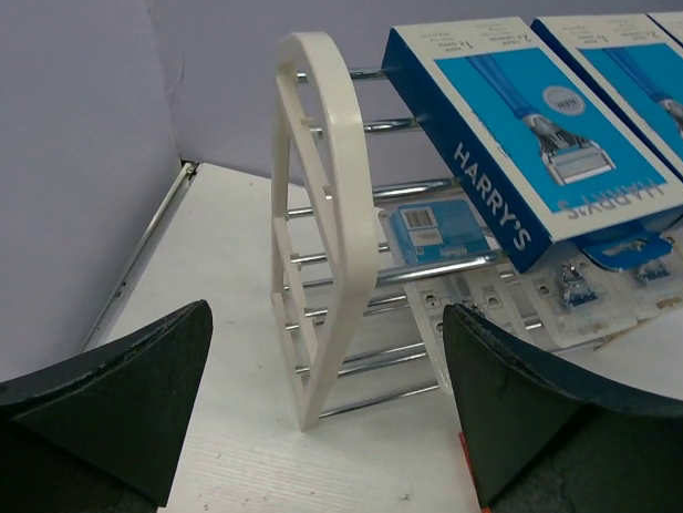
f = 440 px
The distance from the camera to pixel (86,64) is 45.4 centimeters.
The distance from the camera to pixel (399,493) is 49.3 centimeters.
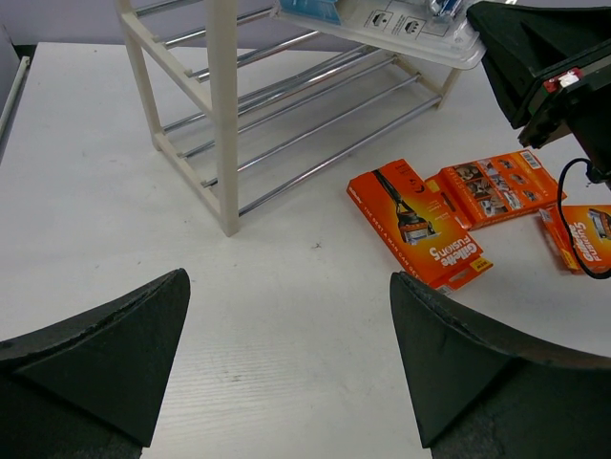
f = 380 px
The distance from the camera to pixel (588,193) is 60.2 centimeters.
The distance from the camera to pixel (201,352) is 40.2 centimeters.
